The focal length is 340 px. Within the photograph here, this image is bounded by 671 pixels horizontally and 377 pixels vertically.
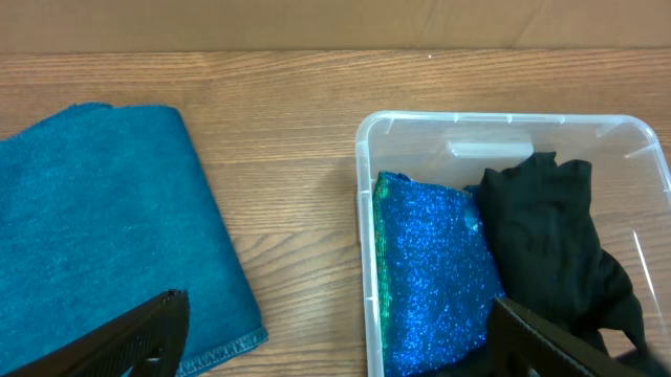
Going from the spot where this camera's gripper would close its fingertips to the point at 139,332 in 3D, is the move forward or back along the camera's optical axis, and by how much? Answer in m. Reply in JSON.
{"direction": "back", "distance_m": 0.021}

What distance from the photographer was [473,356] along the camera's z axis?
31.6cm

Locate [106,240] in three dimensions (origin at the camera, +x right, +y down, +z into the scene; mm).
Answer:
(-217, 48, 317)

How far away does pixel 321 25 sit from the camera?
43.6cm

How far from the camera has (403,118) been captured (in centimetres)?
29.0

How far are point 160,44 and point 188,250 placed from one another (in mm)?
288

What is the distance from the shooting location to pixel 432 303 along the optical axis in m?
0.32

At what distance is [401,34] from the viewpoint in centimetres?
46.1

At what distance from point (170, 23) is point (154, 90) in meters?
0.08

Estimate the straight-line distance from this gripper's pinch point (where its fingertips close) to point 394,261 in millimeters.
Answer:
249

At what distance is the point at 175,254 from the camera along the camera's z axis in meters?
0.32

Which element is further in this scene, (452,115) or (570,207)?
(570,207)

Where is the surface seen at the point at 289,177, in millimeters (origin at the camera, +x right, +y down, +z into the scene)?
(-57, -15, 410)

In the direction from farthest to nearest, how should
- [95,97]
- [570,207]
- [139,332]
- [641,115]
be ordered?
[641,115], [95,97], [570,207], [139,332]

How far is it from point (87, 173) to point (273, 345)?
252 mm

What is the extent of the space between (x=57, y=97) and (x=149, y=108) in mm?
158

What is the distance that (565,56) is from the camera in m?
0.51

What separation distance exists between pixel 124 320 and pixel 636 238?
0.41 m

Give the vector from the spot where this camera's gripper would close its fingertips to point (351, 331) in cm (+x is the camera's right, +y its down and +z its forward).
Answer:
(1.7, 11.7, 26.5)

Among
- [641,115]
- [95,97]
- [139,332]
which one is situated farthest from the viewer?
[641,115]

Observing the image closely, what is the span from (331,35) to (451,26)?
16.1cm

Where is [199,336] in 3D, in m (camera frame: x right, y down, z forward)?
(-0.123, 0.132, 0.304)

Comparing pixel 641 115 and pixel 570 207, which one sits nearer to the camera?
pixel 570 207

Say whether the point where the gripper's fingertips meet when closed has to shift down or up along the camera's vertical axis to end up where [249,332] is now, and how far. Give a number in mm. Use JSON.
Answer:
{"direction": "down", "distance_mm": 98}

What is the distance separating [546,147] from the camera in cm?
33.6

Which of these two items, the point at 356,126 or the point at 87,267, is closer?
the point at 87,267

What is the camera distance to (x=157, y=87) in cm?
43.4
